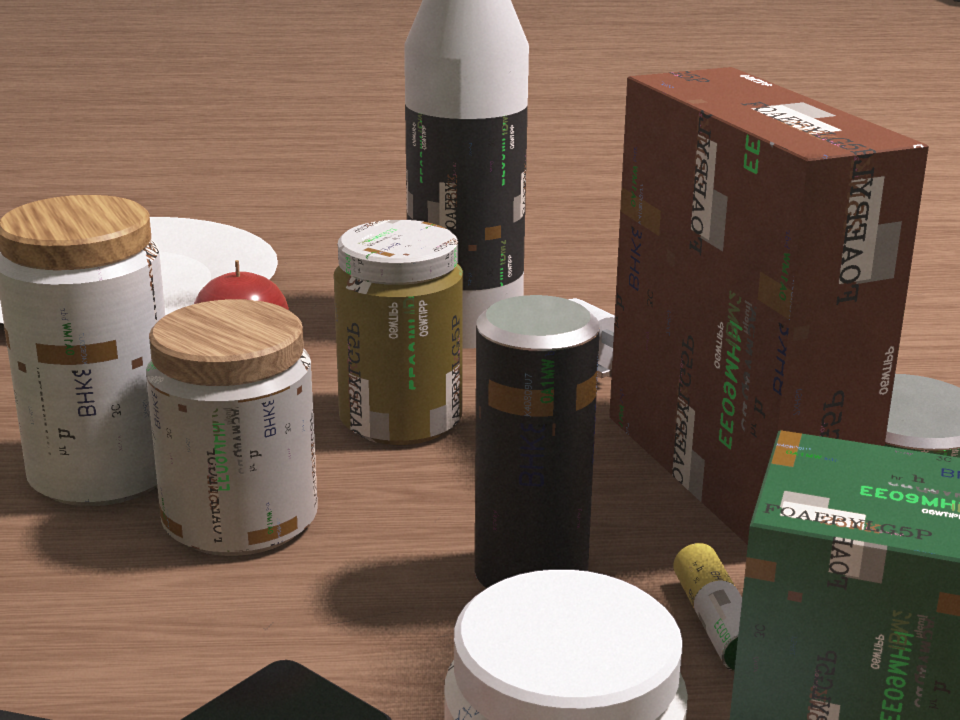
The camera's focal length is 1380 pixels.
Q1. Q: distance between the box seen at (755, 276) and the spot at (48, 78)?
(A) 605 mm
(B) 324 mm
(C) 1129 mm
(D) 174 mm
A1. C

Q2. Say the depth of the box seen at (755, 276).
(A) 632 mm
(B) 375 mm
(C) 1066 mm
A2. A

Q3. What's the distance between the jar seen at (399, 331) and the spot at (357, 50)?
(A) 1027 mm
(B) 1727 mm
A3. A

